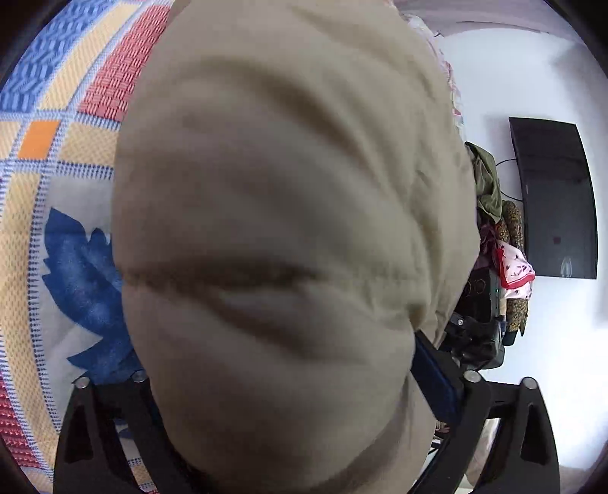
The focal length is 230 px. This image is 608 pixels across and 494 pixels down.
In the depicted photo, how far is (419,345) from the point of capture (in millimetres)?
94

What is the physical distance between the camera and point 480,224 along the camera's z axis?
1.798ft

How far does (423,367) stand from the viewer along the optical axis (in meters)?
0.086

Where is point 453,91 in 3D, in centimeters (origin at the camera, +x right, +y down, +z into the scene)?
(59.1, -67.7, 61.4)

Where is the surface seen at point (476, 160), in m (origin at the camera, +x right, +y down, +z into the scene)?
(0.518, -0.303, 0.529)

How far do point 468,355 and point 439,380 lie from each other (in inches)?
6.34

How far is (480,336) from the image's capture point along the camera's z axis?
0.500ft

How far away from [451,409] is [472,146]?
0.803 metres

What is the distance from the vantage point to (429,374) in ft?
0.265

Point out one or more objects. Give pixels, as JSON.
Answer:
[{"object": "puffy jacket", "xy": [289, 213]}, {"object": "bed", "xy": [68, 114]}]

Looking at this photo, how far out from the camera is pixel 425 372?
8.4 cm

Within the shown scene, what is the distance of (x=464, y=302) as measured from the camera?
22.5 cm

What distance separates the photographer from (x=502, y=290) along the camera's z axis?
50.9 centimetres
